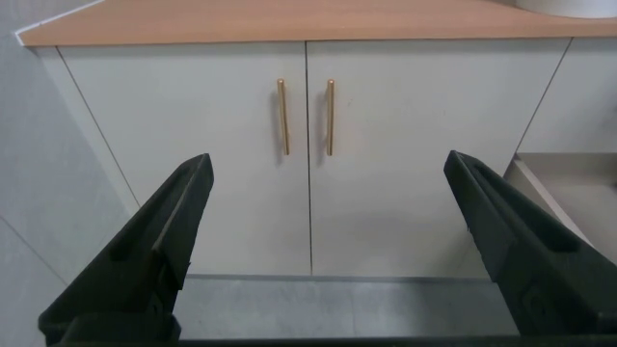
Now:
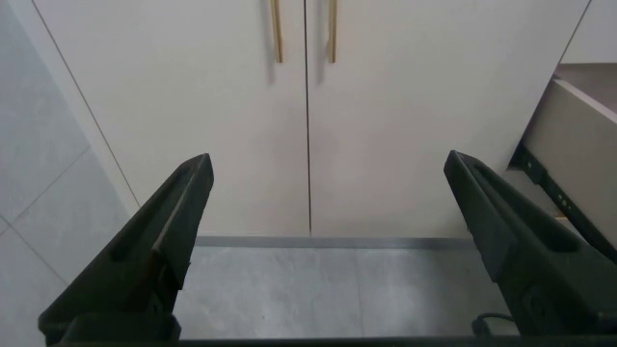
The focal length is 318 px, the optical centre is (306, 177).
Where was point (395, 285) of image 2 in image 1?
[386, 317]
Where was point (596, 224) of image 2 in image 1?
hidden
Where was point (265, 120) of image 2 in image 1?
[273, 190]
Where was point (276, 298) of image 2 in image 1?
[280, 328]
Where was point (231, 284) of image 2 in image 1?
[241, 316]
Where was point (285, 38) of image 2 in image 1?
[291, 134]
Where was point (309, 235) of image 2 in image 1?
[310, 273]
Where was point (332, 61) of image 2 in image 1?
[329, 154]
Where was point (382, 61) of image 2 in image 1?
[371, 150]
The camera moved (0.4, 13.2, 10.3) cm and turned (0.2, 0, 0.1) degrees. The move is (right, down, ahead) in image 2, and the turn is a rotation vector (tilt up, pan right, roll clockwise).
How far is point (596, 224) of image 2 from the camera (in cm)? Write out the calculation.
Match in image 1: hidden, so can't triangulate
Depth by eye ≈ 43.7 cm
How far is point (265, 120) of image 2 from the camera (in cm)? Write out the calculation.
Match in image 1: (273, 190)
Lens distortion: small
With the camera's turn undone = (273, 190) rotated by (-0.2, 0, -0.1) degrees = (273, 191)
Parallax in y = 191 - 120 = 71 px
Pixels from centre = 191 - 177 = 14 px
Depth = (focal length · move down - pixels from centre · move ahead) / parallax = (318 · 13.2 - 14 · 10.3) / 71 = (4197.6 - 144.2) / 71 = 4053.4 / 71 = 57.1 cm
